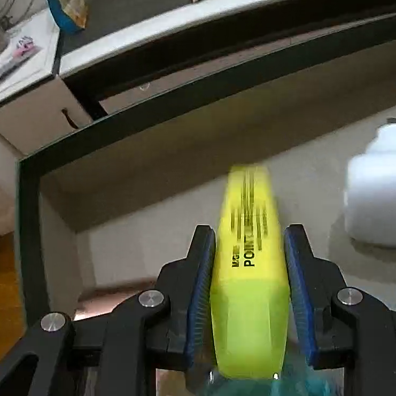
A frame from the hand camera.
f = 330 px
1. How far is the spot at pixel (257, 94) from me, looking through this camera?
15.8 cm
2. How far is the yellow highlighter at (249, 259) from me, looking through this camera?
10.7 cm
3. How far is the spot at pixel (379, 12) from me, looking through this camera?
74.8 cm
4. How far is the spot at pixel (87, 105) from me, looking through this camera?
89.8 cm
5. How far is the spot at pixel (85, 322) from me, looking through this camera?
8.2 cm
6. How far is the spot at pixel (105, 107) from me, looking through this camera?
91.3 cm
